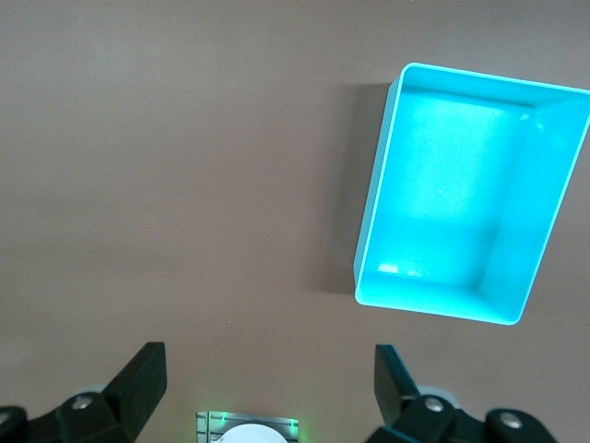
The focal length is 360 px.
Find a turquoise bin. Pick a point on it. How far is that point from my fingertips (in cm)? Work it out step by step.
Where the fingertips would meet: at (273, 353), depth ≈ 16.4 cm
Turquoise bin: at (477, 149), depth ≈ 54.2 cm
Ahead = object depth - fingertip depth = 54.2 - 16.4 = 37.8 cm
Right of the fingertips ≈ 28.7 cm
Down from the fingertips ≈ -17.1 cm
Distance = sqrt(ahead^2 + right^2 + down^2) = sqrt(37.8^2 + 28.7^2 + (-17.1)^2) = 50.4 cm
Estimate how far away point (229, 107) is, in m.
0.539
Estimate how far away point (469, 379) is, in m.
0.651
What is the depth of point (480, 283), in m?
0.590
